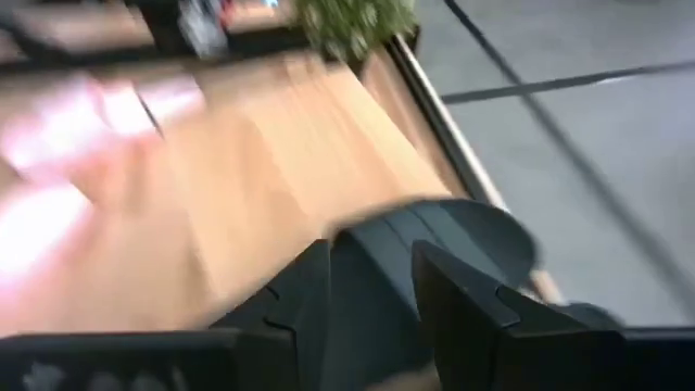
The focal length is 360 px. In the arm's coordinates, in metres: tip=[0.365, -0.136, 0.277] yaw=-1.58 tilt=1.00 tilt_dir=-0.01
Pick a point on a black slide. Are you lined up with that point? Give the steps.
Black slide: pixel (456, 235)
Where the gripper would land if it went straight down: (363, 340)
Error right in the picture ~ 0.057 m
Error up in the picture ~ 0.058 m
Picture right, in the arm's axes = (cos(yaw), sin(yaw)) = (cos(-1.58), sin(-1.58)) = (-0.009, -1.000)
Picture up, in the arm's axes = (-sin(yaw), cos(yaw)) = (1.000, -0.009)
Move = error right * picture right + error up * picture up = 0.057 * (-0.009, -1.000) + 0.058 * (1.000, -0.009) = (0.057, -0.058) m
Goal = tip + move = (0.365, -0.136) + (0.057, -0.058) = (0.422, -0.194) m
Distance to move = sqrt(0.057**2 + (-0.058)**2) = 0.081 m
Lined up (within 0.02 m)? 0.081 >= 0.02, so no
